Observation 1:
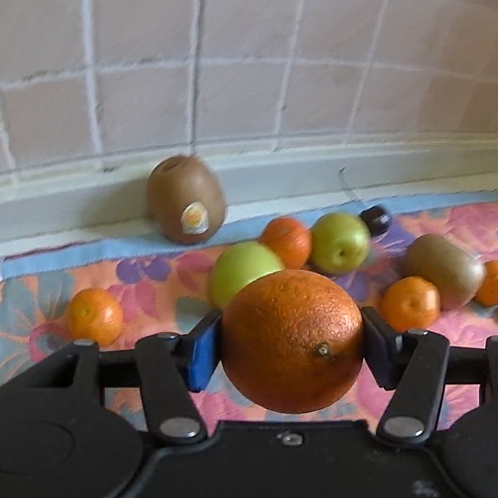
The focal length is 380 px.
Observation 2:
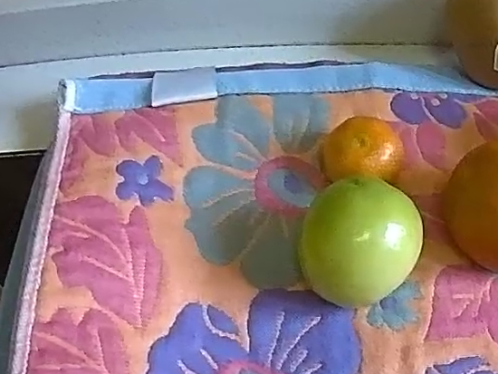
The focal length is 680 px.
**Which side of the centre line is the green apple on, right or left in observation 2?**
Right

